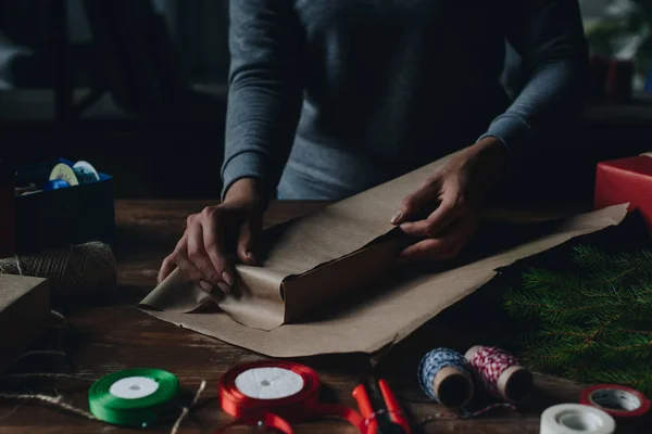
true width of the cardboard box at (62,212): 0.14 meters
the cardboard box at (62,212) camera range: 1.65 meters
